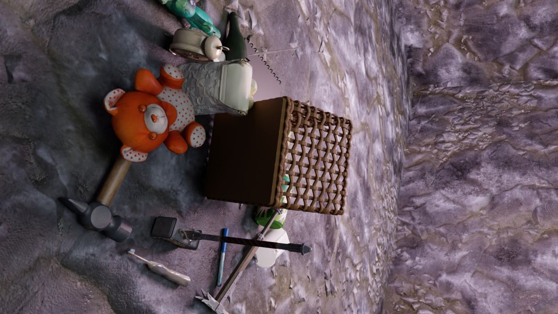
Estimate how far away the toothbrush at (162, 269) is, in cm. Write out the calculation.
Edges: (127, 252), (189, 283)
Actual size across the line of sight ≈ 13.9 cm
Size in the image = √((189 - 127)² + (283 - 252)²) = 69 px
Focal length ≈ 400 px
Distance = focal length · actual size / size in the image = 400 · 13.9 / 69 = 80.6 cm
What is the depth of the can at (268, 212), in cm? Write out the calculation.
Edges: (287, 174), (270, 228)
Actual size across the line of sight ≈ 16.5 cm
Size in the image = √((287 - 270)² + (228 - 174)²) = 57 px
Distance = focal length · actual size / size in the image = 400 · 16.5 / 57 = 115.8 cm
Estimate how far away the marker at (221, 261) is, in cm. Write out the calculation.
Edges: (225, 227), (218, 286)
Actual size across the line of sight ≈ 14.7 cm
Size in the image = √((225 - 218)² + (286 - 227)²) = 59 px
Distance = focal length · actual size / size in the image = 400 · 14.7 / 59 = 99.7 cm
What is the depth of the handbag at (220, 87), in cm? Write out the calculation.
Edges: (182, 86), (252, 86)
Actual size across the line of sight ≈ 14.6 cm
Size in the image = 252 - 182 = 70 px
Distance = focal length · actual size / size in the image = 400 · 14.6 / 70 = 83.4 cm
